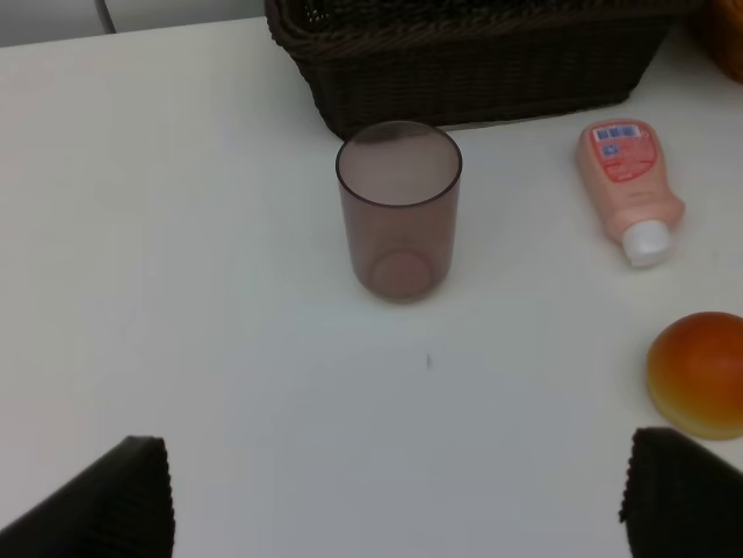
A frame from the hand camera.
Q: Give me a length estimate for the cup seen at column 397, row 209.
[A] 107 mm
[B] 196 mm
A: [A]
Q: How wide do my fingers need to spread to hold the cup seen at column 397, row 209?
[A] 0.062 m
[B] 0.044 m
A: [A]
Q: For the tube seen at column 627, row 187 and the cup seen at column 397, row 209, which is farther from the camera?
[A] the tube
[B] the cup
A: [A]
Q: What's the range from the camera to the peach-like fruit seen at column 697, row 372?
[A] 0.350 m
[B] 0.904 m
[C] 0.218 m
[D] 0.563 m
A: [A]
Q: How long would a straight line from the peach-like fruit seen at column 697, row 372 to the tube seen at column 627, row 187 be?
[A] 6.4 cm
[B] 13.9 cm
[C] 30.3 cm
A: [B]
